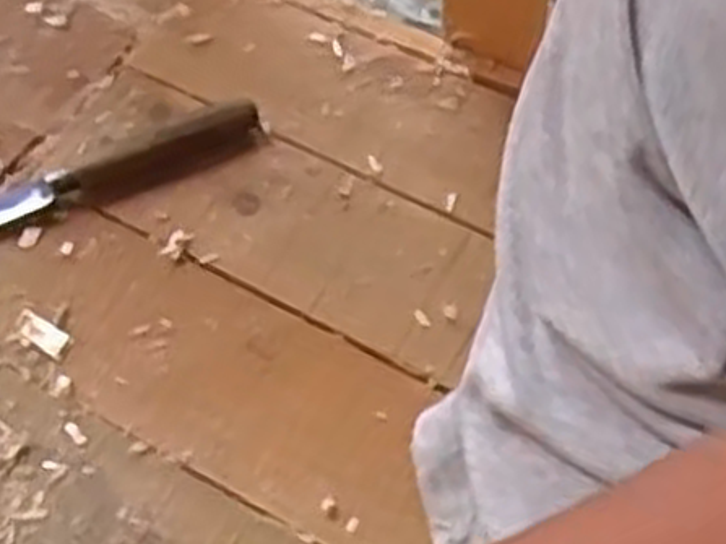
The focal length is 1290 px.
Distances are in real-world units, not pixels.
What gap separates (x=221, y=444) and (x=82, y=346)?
8.0cm

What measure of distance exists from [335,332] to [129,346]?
0.092m

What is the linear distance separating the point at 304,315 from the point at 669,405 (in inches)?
8.68

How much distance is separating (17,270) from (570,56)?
11.05 inches

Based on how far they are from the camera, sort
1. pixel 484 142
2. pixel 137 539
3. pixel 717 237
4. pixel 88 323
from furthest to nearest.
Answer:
pixel 484 142
pixel 88 323
pixel 137 539
pixel 717 237

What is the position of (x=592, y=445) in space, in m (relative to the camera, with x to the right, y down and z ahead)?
(0.074, 0.056, 0.418)

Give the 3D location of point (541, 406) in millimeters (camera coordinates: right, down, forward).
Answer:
(59, 45, 432)

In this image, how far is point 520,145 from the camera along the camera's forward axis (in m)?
0.476

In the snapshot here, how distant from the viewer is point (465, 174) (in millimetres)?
637

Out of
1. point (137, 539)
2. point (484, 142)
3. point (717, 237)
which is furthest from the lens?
point (484, 142)

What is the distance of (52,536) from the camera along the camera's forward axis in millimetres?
526

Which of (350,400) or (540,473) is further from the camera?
(350,400)

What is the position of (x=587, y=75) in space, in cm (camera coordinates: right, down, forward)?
(7.9, -6.9, 45.4)

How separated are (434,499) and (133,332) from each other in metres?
0.155

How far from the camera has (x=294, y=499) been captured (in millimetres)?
542

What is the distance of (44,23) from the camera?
0.687 m

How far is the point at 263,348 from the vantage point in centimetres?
58.0

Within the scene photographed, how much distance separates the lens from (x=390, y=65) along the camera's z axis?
67.0 centimetres

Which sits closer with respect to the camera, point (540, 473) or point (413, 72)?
point (540, 473)

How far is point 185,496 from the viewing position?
0.539 meters

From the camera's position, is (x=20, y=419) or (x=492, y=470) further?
(x=20, y=419)

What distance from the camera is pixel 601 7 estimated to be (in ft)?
1.493

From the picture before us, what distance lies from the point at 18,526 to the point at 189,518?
69mm
